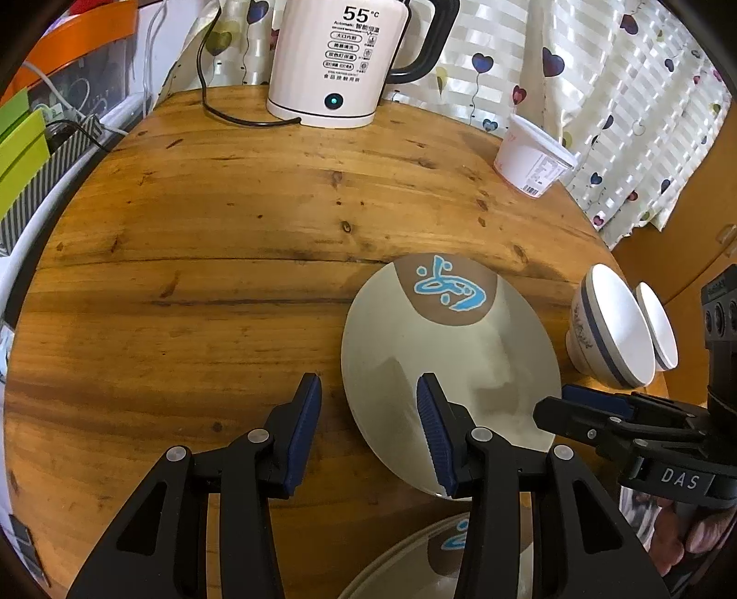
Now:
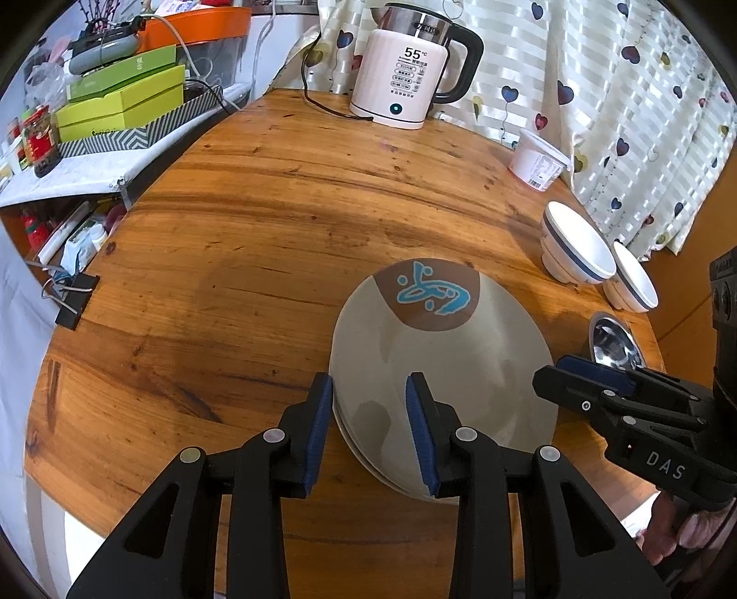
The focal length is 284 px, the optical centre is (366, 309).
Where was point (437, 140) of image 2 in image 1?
[397, 140]
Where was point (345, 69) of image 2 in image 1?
[261, 51]
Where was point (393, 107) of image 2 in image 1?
[329, 99]
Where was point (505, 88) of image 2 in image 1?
[476, 56]
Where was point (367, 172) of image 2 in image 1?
[295, 255]
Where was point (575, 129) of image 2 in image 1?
[565, 106]
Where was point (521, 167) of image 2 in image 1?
[514, 168]
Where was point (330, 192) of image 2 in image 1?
[233, 339]
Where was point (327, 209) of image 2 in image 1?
[235, 395]
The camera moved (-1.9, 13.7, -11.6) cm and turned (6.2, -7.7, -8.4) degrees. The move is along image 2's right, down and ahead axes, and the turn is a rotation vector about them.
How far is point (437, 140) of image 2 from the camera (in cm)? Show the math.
Same point in image 1: (397, 140)
Lens distortion: too large to triangulate
Depth ≈ 43.0 cm
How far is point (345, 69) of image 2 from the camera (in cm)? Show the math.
Same point in image 1: (261, 51)
Lens distortion: too large to triangulate
Depth ≈ 45.9 cm
